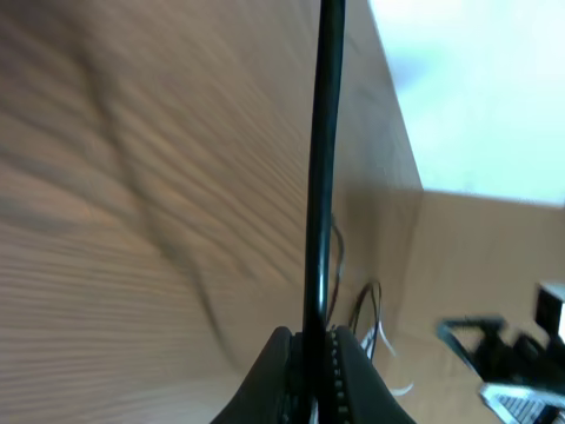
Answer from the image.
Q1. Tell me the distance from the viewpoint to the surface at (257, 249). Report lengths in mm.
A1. ~316 mm.

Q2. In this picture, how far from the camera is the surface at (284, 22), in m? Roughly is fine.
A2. ~0.30 m.

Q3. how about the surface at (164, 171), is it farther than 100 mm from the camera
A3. Yes.

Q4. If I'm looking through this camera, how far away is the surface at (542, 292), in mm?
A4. ~352 mm.

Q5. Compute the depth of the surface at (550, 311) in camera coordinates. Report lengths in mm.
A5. ~341 mm.

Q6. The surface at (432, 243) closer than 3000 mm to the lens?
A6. Yes.

